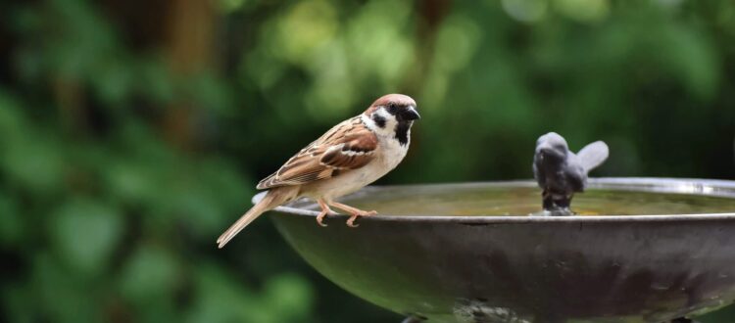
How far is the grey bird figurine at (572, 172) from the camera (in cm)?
589.6
